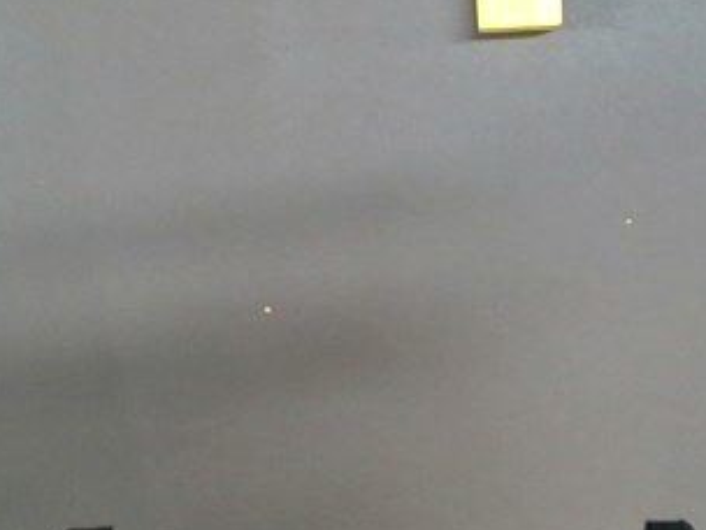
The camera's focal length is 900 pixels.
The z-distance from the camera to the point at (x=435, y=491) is 0.61 metres.
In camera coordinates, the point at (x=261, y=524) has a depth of 0.64 metres.
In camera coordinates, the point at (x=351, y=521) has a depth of 0.63 metres.
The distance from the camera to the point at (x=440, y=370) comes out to 0.60 metres.
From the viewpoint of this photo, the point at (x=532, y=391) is 0.59 metres away.
